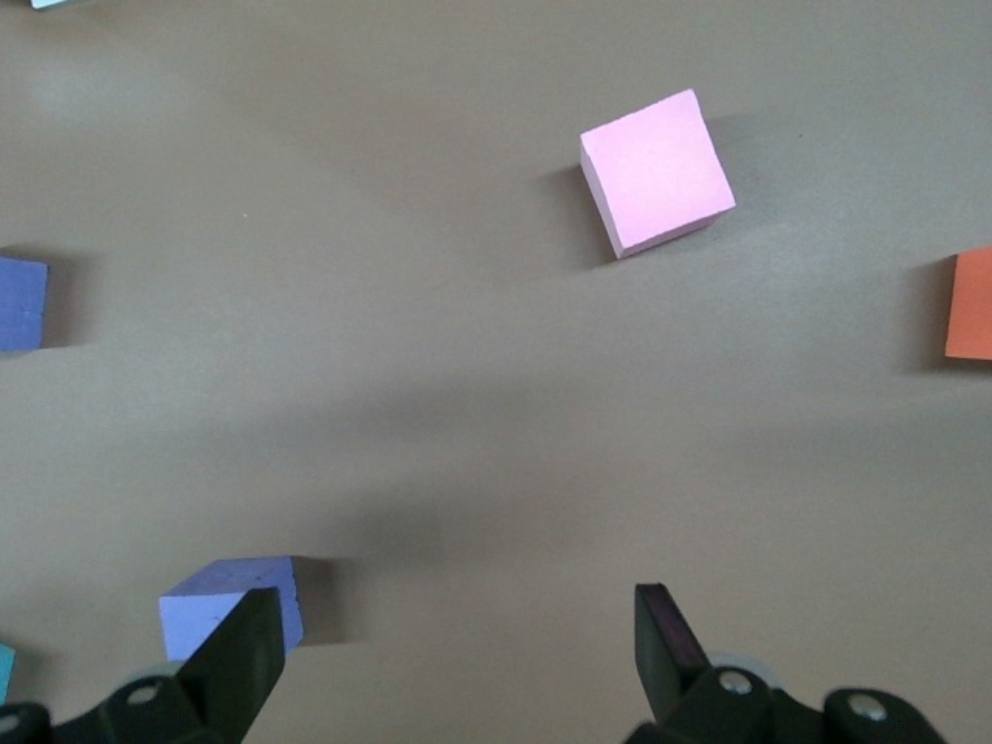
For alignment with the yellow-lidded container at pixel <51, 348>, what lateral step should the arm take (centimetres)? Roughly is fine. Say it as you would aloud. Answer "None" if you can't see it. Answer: None
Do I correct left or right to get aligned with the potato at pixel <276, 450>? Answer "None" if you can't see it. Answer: None
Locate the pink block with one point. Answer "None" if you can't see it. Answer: <657, 168>
